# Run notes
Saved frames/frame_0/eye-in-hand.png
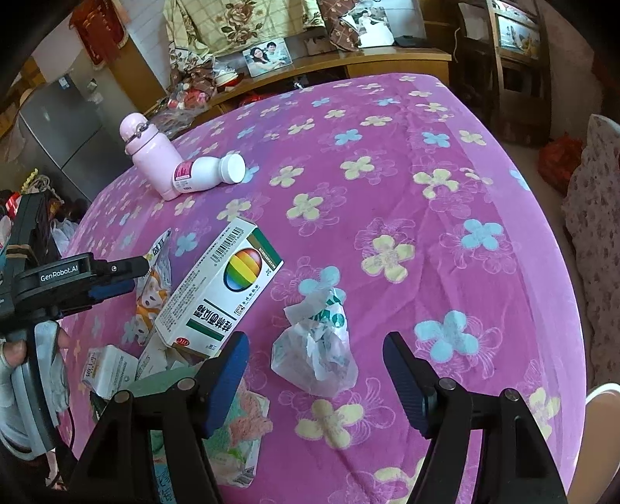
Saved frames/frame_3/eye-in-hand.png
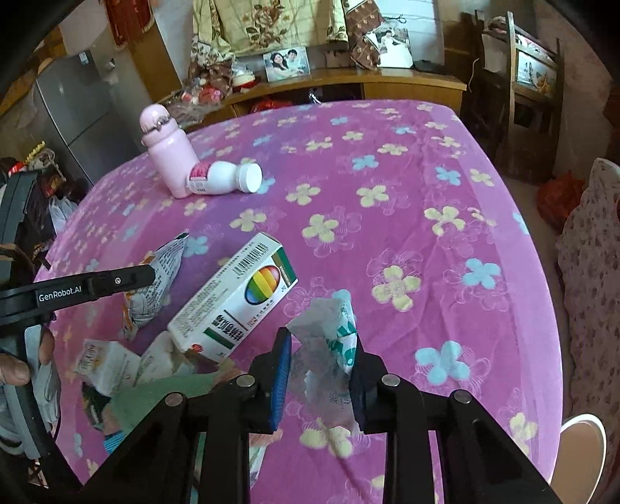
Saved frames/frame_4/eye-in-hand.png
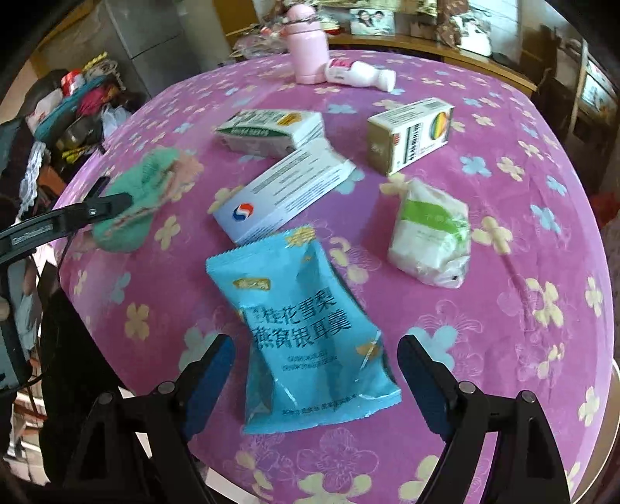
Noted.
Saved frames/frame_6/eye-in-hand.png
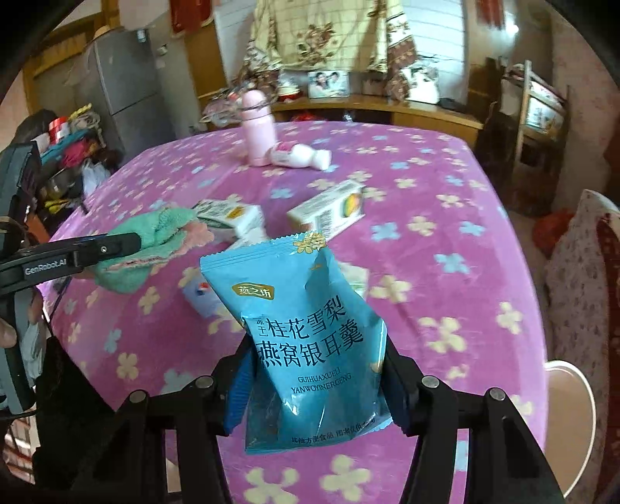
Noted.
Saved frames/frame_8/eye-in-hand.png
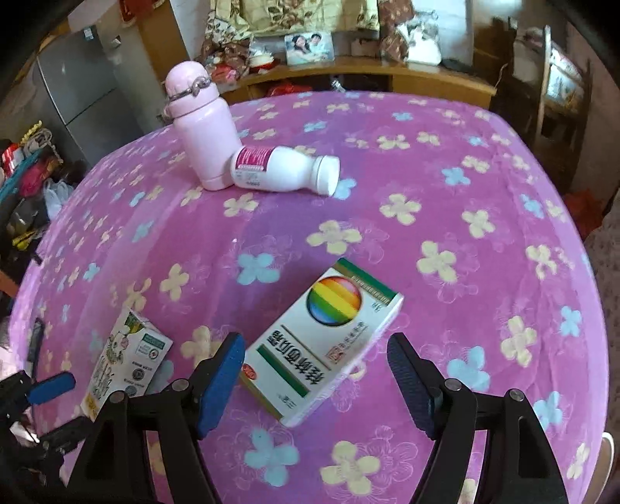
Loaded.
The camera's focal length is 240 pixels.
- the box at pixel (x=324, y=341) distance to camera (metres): 0.132
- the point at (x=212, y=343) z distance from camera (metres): 0.170
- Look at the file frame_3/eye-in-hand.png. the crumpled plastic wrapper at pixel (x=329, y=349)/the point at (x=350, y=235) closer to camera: crumpled plastic wrapper at pixel (x=329, y=349)
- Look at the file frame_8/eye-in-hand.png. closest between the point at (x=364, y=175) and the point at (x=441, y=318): point at (x=441, y=318)
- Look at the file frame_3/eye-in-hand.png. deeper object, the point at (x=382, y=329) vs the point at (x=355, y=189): point at (x=355, y=189)
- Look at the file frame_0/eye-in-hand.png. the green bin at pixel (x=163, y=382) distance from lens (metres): 0.114
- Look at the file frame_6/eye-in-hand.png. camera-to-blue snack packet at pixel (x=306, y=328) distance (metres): 0.109
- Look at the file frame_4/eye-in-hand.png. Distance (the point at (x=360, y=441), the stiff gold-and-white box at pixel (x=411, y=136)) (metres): 0.225
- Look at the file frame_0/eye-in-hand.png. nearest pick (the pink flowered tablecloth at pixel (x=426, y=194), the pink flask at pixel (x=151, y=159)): pink flowered tablecloth
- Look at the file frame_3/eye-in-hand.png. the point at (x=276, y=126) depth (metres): 0.436
